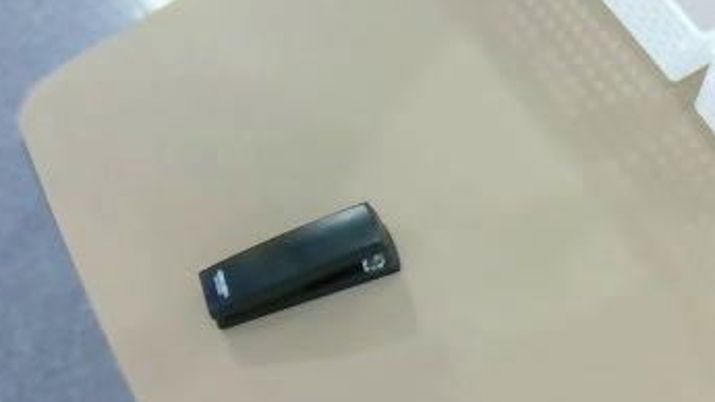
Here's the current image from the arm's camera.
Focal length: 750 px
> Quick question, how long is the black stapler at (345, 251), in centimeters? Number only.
11.4
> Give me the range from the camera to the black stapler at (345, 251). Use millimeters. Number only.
426
